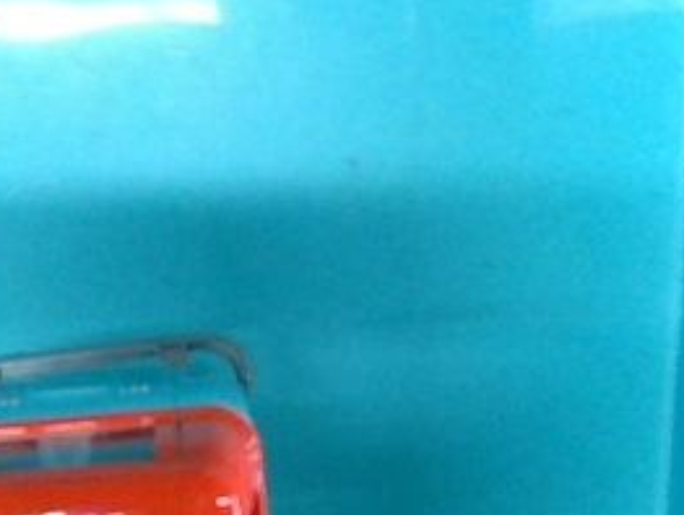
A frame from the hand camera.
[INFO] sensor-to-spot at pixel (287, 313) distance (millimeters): 210
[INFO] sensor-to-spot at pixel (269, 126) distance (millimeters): 203
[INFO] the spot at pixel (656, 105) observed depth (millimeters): 223
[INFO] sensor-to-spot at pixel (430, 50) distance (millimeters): 209
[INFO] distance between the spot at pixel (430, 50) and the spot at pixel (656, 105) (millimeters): 50
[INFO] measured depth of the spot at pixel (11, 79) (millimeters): 190
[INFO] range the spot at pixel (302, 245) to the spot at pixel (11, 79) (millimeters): 67
